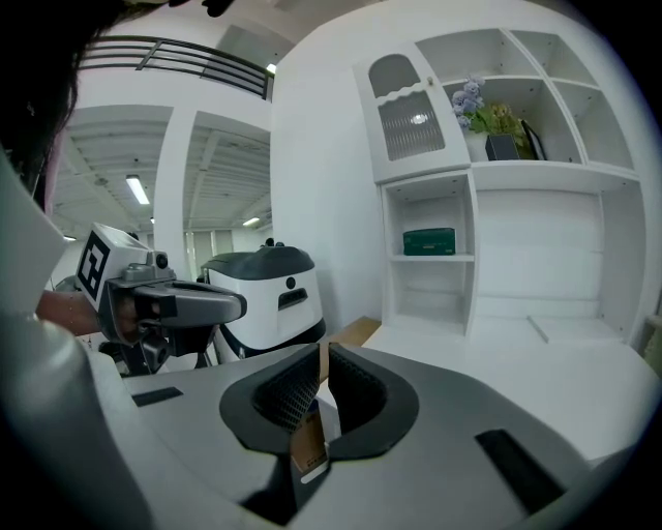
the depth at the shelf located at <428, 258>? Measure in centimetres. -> About 42.7 centimetres
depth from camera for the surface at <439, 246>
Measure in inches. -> About 16.3 inches
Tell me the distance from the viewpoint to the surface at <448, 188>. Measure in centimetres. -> About 44.2 centimetres
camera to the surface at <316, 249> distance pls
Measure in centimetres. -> About 109.0 centimetres
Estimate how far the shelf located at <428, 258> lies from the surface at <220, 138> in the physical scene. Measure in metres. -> About 2.304 metres
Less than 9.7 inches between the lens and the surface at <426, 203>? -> No
